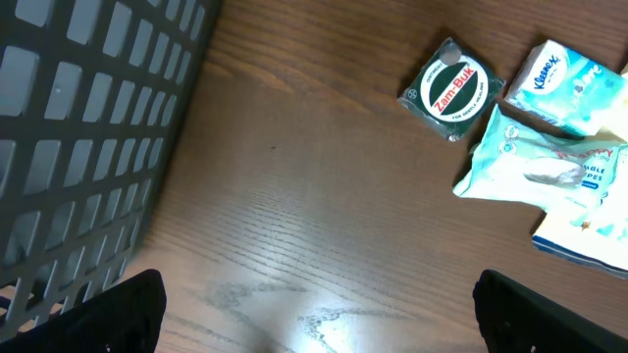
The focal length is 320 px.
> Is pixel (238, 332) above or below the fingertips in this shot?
In the shot, pixel (238, 332) is below the fingertips.
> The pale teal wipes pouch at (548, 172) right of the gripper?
Yes
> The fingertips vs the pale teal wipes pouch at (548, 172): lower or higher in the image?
In the image, the fingertips appear lower than the pale teal wipes pouch at (548, 172).
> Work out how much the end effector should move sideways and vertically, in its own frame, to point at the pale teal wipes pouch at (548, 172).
Shift 18.8 centimetres to the right and 3.7 centimetres down.
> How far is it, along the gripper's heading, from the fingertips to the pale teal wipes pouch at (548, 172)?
Roughly 16.2 centimetres ahead of the tips.
